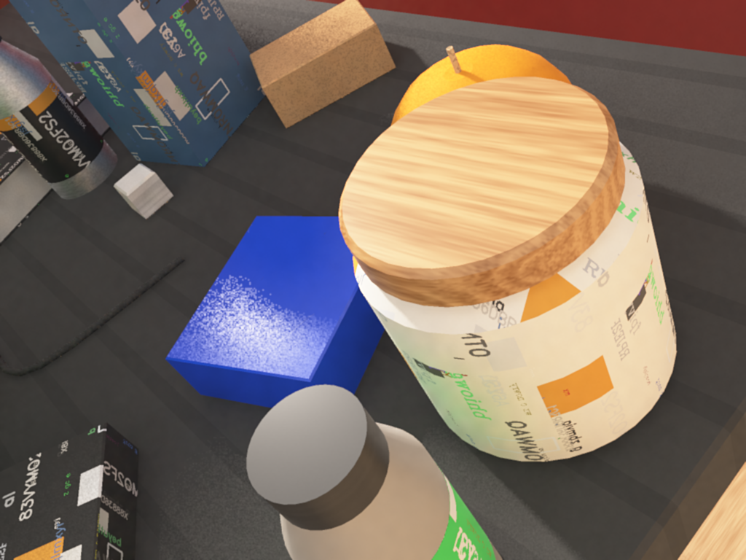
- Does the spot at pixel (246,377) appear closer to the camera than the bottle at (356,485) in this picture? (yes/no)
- No.
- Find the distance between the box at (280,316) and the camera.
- 30.2 cm.
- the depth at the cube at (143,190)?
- 44.2 cm.
